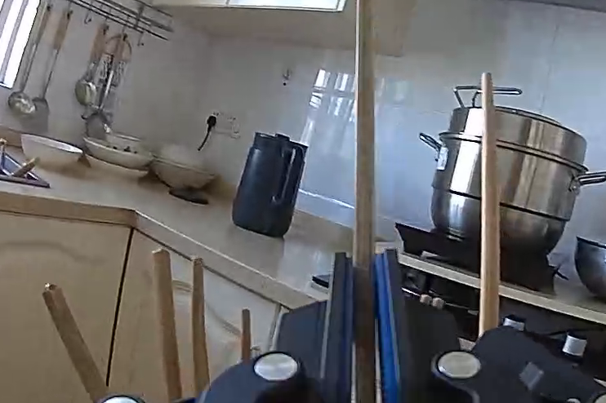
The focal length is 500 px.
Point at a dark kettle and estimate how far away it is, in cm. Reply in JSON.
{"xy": [274, 163], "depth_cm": 110.2}
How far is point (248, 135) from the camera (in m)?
1.572
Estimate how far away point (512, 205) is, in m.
0.792
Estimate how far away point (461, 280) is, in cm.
74.0
